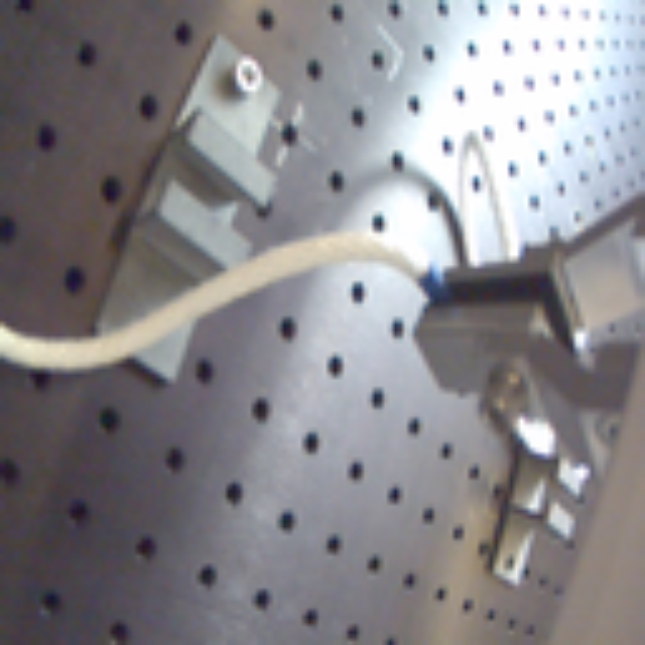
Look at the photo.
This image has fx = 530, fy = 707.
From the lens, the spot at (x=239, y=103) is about 17.4 cm away.
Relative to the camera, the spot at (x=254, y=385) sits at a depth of 18.4 cm.
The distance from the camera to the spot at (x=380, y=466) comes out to 21.8 cm.
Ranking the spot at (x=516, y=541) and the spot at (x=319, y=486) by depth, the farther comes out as the spot at (x=516, y=541).
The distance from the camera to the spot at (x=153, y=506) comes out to 16.2 cm.
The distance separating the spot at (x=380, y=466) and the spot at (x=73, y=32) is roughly 17.0 cm.
